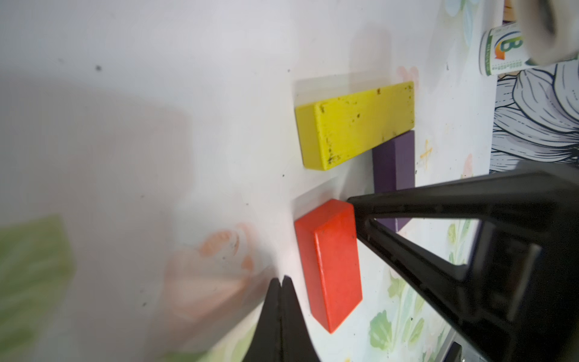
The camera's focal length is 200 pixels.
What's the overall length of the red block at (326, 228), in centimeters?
6.0

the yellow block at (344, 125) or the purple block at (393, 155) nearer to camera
yellow block

